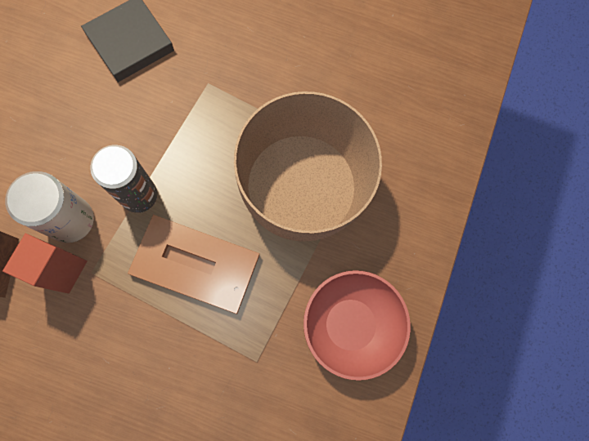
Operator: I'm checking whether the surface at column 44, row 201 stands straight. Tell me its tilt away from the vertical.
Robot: around 90°
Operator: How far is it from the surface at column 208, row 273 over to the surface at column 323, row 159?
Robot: around 9.1 inches
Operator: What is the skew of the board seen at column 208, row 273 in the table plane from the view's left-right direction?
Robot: around 20°
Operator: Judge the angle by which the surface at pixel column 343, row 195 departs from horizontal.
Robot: around 0°
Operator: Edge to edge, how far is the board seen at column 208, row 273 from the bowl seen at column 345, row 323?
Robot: around 3.4 inches
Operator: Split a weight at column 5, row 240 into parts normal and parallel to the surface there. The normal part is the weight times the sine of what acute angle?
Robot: around 0°
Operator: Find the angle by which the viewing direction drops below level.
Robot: around 77°
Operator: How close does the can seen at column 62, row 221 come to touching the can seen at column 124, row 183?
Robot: around 1.5 inches
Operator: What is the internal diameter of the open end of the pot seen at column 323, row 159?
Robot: around 6.9 inches
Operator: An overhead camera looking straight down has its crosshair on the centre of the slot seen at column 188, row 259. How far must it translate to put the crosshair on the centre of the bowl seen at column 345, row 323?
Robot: around 9.3 inches
